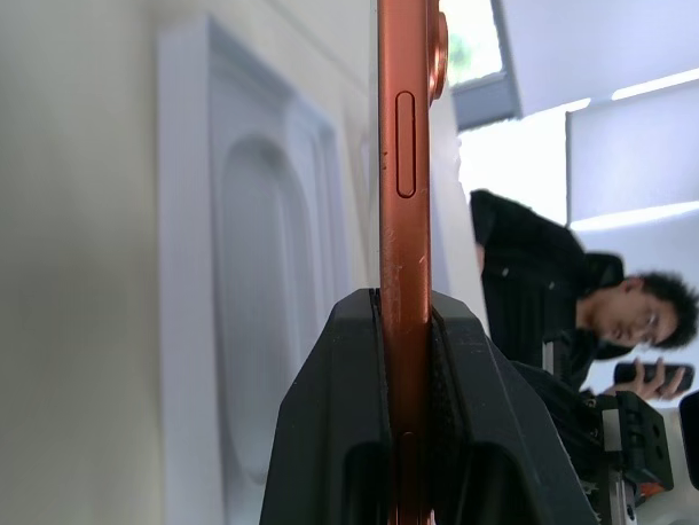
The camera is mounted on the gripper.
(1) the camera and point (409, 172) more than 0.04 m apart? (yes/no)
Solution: Yes
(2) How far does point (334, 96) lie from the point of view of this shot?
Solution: 26.4 cm
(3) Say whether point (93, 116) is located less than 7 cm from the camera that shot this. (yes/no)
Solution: No
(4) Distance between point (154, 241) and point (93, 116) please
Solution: 3.6 cm
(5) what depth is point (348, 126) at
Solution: 27.8 cm
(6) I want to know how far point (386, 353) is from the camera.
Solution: 7.4 cm
